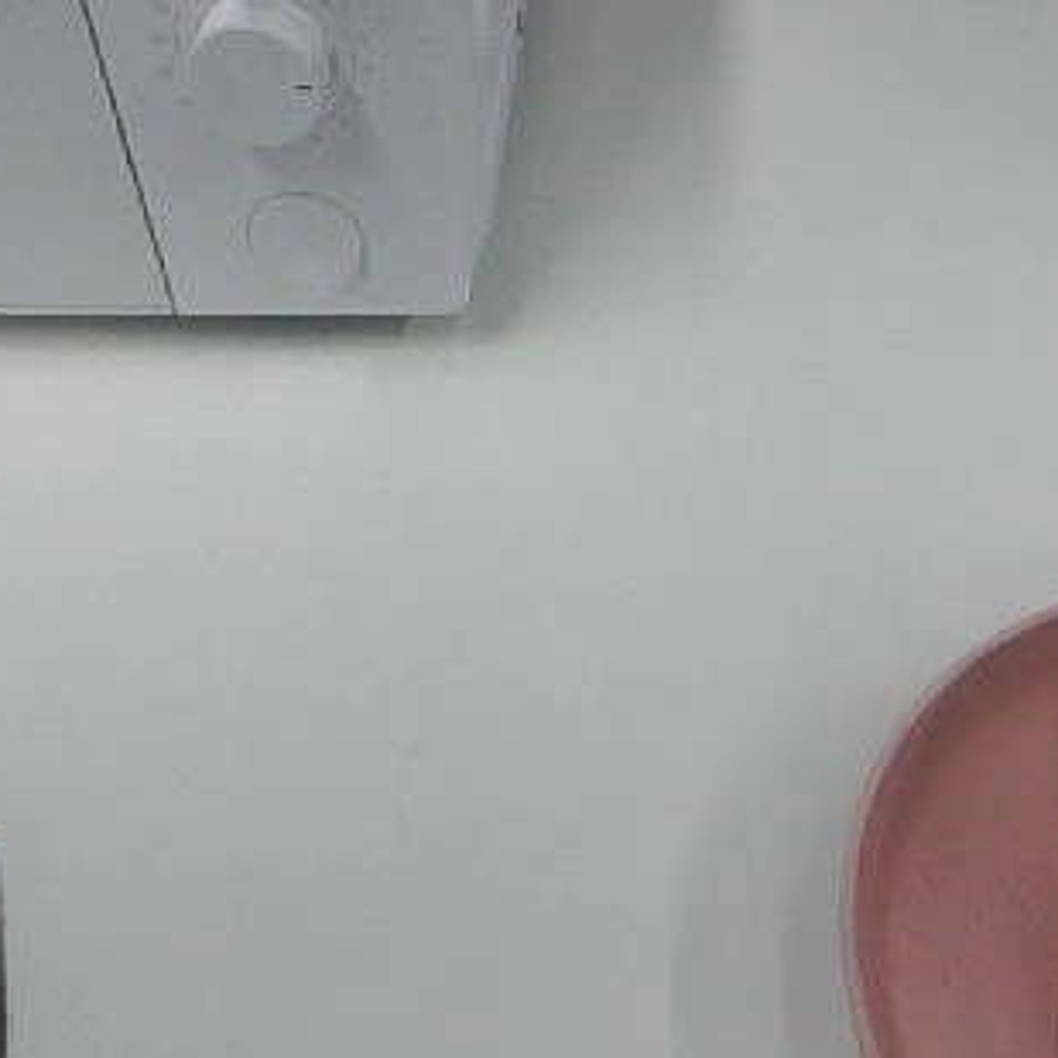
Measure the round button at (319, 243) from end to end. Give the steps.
Physical span ≈ 3.5 cm
Endpoints: (248, 243), (364, 243)
Apparent span = 364 − 248 = 116 px
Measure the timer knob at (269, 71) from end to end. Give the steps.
Physical span ≈ 3.7 cm
Endpoints: (197, 36), (328, 101)
Apparent span = √((328 − 197)² + (101 − 36)²) = 146 px
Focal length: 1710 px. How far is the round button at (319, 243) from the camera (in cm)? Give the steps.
Depth = focal length × physical span ÷ apparent span = 1710 × 3.5 ÷ 116 = 51.6 cm
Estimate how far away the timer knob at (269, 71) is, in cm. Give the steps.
Depth = focal length × physical span ÷ apparent span = 1710 × 3.7 ÷ 146 = 43.3 cm
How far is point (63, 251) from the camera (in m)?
0.515
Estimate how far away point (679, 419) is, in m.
0.503
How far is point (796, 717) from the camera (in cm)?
42.6
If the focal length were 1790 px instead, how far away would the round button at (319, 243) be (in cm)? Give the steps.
Depth = focal length × physical span ÷ apparent span = 1790 × 3.5 ÷ 116 = 54.0 cm
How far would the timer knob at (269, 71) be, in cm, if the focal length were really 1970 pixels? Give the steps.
Depth = focal length × physical span ÷ apparent span = 1970 × 3.7 ÷ 146 = 49.9 cm
